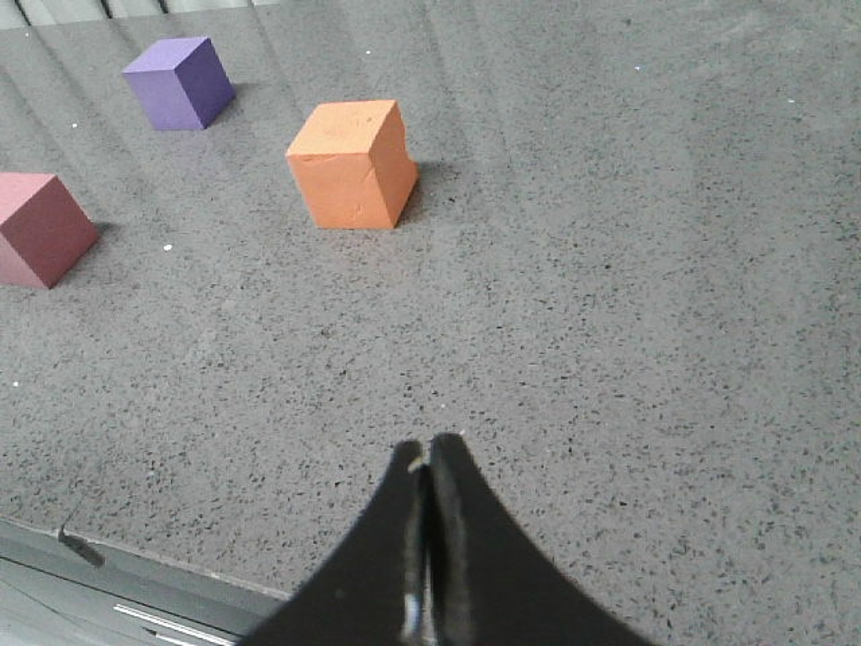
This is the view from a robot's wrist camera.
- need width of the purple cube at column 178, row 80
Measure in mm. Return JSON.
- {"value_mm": 82}
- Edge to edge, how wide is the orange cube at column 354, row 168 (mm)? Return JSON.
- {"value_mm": 84}
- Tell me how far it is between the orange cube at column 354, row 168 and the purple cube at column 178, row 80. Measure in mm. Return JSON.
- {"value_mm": 259}
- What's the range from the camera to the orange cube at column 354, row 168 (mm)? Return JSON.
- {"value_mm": 419}
